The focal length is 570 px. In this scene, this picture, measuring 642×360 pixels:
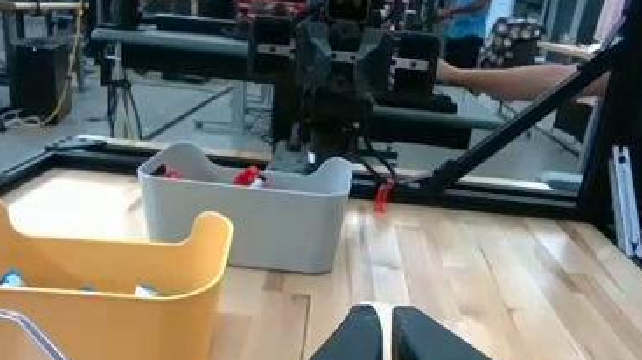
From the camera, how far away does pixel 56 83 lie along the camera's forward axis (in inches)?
158.58

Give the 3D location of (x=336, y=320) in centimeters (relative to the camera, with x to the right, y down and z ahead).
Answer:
(1.3, 11.3, 44.8)

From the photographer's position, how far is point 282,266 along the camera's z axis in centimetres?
52.6

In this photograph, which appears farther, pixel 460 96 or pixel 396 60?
pixel 460 96

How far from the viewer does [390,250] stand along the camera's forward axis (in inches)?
23.40

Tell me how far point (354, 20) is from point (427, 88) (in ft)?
0.330

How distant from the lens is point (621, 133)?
0.732 metres

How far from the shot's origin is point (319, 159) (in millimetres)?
750

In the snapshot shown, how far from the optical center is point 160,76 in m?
1.134

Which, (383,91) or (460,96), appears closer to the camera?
(383,91)

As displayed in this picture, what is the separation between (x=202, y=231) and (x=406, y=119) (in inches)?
28.79

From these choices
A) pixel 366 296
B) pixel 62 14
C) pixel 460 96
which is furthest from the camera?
pixel 62 14

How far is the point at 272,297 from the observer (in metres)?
0.474

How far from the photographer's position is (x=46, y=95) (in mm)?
4034

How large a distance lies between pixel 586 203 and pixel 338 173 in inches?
14.86

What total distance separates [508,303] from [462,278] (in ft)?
0.180

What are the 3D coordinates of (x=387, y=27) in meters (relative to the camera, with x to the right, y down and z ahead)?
(0.071, -0.161, 0.617)

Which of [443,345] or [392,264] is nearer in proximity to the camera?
[443,345]

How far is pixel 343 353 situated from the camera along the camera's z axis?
0.264 ft

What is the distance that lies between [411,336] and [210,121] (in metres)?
3.797

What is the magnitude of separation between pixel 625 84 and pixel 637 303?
31.2 centimetres

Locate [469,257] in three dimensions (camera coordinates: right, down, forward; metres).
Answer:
(0.159, 0.084, 0.598)

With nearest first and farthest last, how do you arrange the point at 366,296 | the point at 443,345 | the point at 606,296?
1. the point at 443,345
2. the point at 366,296
3. the point at 606,296
